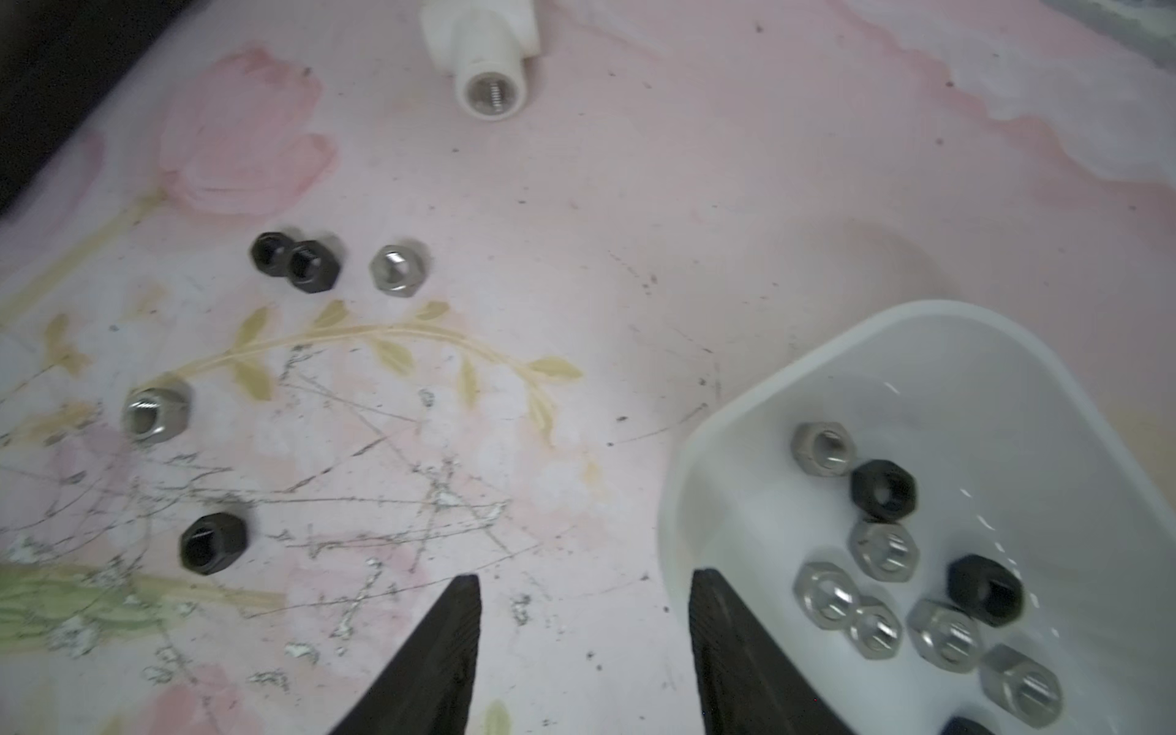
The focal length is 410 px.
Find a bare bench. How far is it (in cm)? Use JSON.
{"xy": [635, 191], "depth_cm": 24.2}
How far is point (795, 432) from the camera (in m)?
0.213
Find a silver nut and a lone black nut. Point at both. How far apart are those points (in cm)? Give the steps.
Silver nut: at (396, 271), depth ≈ 23.3 cm
Lone black nut: at (212, 543), depth ≈ 20.7 cm
Offset in the image plane ≈ 15.6 cm
Depth offset = 23.3 − 20.7 = 2.6 cm
Distance = √(offset in the image plane² + depth offset²) = √(15.6² + 2.6²) = 15.8 cm
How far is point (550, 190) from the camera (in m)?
0.244
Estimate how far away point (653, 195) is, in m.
0.241
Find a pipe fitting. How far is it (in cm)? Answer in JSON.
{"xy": [488, 62], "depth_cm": 22.8}
